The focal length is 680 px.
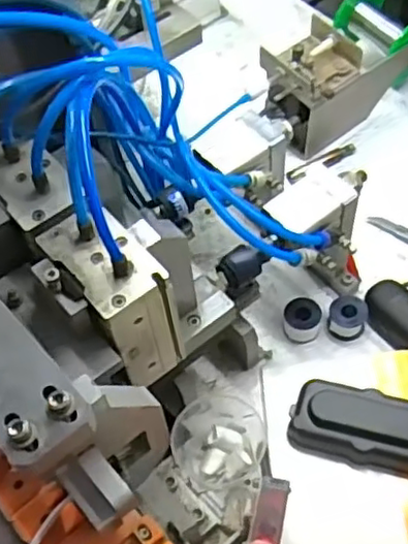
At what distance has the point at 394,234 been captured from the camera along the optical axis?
1.948 ft

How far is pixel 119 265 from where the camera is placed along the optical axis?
1.179ft

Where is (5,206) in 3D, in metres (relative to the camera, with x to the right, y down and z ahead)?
(-0.111, -0.036, 0.395)

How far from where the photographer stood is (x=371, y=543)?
44.7 cm

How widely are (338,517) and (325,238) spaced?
195mm

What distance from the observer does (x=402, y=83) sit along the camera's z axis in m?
0.691

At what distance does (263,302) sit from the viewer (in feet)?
1.846

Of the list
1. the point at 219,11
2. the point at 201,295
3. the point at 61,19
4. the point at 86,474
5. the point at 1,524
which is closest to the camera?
the point at 86,474

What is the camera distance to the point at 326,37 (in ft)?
2.029

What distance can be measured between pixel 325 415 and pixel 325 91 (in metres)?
0.276

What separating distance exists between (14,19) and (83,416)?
234 millimetres

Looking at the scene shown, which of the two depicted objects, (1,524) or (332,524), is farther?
(332,524)

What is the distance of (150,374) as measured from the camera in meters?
0.419

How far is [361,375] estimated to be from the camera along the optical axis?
1.686ft

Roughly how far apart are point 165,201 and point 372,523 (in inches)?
10.63

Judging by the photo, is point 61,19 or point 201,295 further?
point 201,295

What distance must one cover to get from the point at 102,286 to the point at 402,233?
0.326m

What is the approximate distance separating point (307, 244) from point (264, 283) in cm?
10.9

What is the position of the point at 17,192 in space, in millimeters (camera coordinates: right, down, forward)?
(-106, -45, 400)

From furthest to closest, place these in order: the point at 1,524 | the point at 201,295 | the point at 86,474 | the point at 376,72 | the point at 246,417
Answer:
the point at 376,72 > the point at 246,417 > the point at 201,295 > the point at 1,524 > the point at 86,474

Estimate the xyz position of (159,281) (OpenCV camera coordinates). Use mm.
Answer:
(-23, 5, 364)

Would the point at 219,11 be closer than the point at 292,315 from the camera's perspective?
No

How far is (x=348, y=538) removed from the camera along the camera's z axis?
45.1 cm
